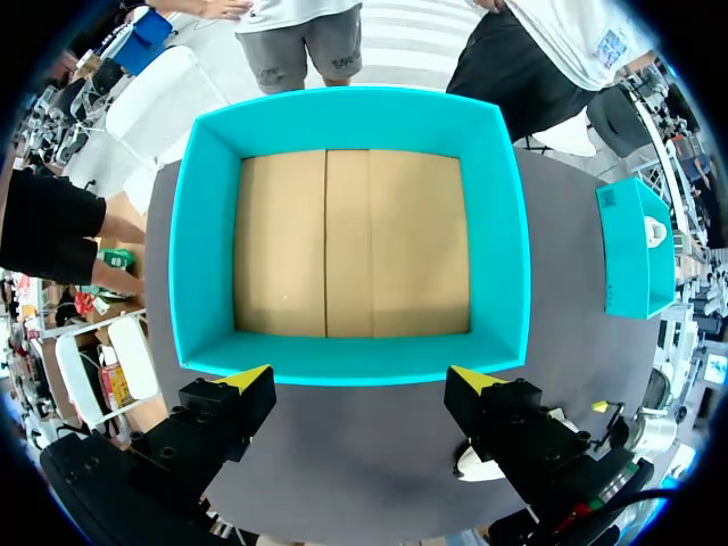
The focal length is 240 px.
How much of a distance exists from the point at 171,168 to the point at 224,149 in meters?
0.197

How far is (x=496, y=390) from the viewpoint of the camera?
71 mm

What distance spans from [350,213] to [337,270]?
0.272 ft

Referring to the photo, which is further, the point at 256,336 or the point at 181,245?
the point at 256,336

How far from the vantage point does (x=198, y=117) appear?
0.195 metres

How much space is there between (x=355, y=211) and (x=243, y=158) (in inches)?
8.35

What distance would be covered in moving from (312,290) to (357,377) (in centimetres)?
16.1

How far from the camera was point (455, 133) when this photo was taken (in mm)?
268

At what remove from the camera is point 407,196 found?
1.089 ft

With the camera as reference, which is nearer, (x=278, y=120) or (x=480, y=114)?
(x=480, y=114)

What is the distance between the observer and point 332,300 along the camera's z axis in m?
0.333

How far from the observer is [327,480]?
0.340 m

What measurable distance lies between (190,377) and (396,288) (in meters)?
0.402

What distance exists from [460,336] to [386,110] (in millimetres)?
314

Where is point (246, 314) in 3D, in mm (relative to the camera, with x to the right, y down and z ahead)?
(-174, 54, 331)

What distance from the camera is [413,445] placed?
0.341m

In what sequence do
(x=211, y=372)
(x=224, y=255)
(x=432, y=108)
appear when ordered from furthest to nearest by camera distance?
(x=224, y=255)
(x=432, y=108)
(x=211, y=372)

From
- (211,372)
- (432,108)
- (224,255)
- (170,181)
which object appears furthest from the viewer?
(170,181)

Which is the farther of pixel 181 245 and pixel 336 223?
pixel 336 223

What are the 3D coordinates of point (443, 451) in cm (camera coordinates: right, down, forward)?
(15.0, 31.7, 34.1)

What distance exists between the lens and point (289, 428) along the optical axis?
0.338 meters

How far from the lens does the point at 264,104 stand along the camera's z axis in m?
0.204

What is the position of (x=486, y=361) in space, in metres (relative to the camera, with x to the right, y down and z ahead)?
(0.127, 0.084, 0.212)
